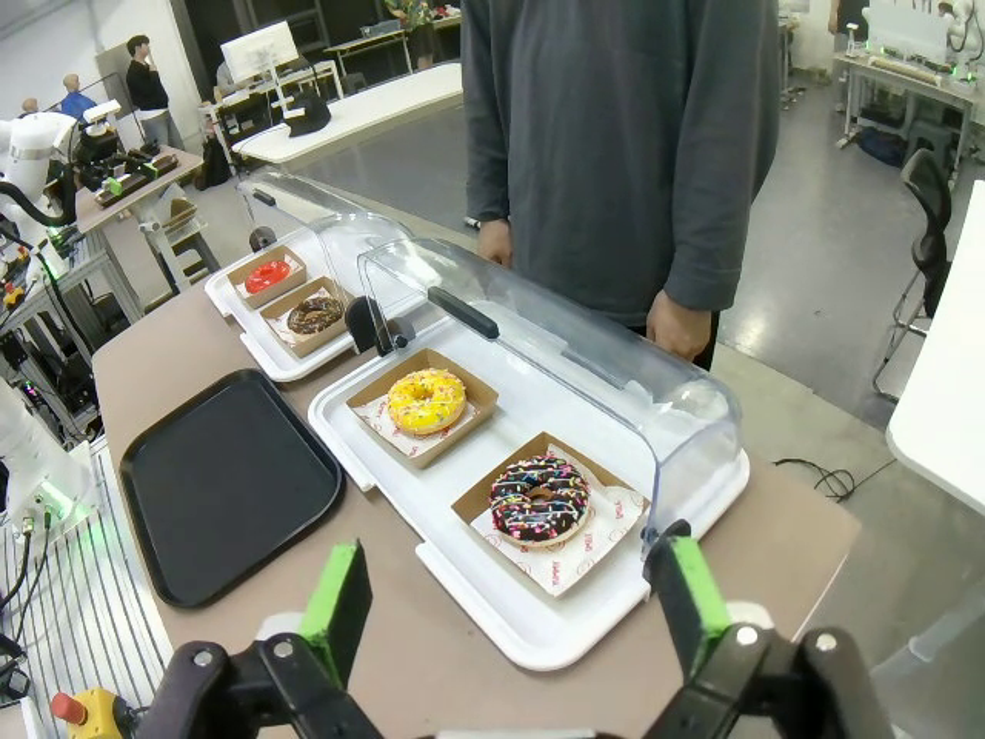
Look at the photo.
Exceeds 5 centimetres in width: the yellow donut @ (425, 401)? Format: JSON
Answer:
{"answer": true}
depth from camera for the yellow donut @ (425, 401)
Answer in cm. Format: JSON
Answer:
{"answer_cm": 62.8}
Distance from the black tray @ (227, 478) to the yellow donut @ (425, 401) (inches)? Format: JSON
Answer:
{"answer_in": 11.0}
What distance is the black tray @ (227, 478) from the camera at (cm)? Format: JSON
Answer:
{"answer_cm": 64.0}
